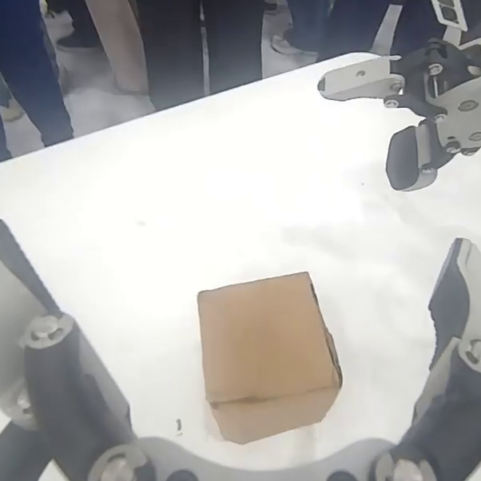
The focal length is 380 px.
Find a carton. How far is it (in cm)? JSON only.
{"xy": [264, 354], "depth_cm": 23.8}
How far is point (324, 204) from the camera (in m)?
0.43
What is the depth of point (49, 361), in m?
0.07
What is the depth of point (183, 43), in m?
1.10
